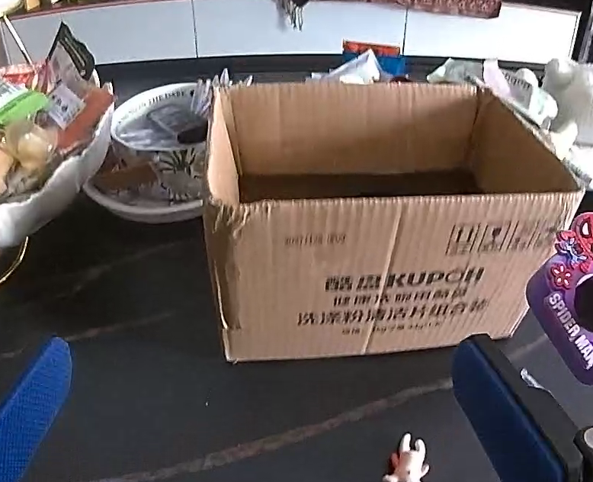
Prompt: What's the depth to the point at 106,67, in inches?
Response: approximately 52.7 inches

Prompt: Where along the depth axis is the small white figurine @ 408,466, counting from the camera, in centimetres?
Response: approximately 27.5 centimetres

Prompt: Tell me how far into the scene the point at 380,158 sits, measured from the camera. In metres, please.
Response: approximately 0.381 metres

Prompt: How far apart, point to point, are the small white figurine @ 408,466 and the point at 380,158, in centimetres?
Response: approximately 23.9 centimetres

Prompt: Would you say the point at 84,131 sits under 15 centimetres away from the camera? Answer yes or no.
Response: no

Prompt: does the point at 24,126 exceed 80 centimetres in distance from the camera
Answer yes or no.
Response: no

